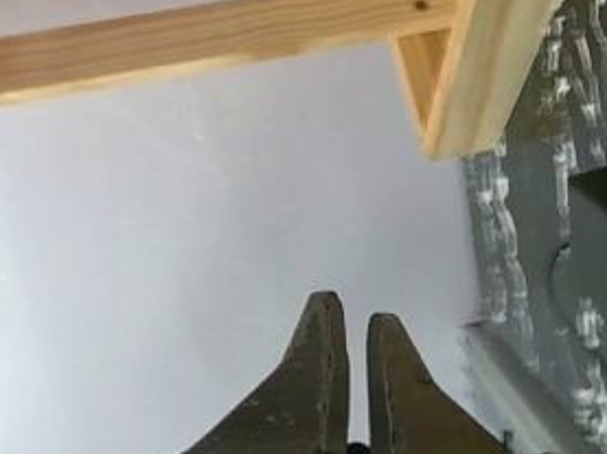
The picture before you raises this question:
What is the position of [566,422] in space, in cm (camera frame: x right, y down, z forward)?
(17.8, 13.2, 57.0)

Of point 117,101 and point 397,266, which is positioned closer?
point 117,101

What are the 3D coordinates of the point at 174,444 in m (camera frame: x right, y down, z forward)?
(-0.119, 0.201, 0.812)

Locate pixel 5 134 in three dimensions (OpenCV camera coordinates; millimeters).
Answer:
(-241, -75, 718)

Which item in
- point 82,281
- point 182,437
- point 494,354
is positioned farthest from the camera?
point 182,437

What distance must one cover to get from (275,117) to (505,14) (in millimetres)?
320

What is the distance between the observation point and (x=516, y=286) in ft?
2.065

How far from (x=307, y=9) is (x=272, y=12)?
2.5 cm

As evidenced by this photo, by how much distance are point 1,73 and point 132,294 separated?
0.832 ft

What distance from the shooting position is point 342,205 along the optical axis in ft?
2.514

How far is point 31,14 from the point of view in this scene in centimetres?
69.5

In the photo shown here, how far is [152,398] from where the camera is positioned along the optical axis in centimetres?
79.6

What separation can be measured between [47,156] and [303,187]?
0.706 feet

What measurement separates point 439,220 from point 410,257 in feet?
0.142

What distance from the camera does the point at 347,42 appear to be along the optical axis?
0.618m

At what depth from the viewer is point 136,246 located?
2.481ft

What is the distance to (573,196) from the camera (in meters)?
0.387

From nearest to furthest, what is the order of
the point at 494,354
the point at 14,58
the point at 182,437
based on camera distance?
the point at 14,58 → the point at 494,354 → the point at 182,437

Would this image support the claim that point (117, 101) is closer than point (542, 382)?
No

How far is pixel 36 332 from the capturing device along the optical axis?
0.767 metres

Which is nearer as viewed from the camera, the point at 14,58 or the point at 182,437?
the point at 14,58

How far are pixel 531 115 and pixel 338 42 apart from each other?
0.524ft

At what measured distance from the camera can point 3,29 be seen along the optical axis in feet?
2.281
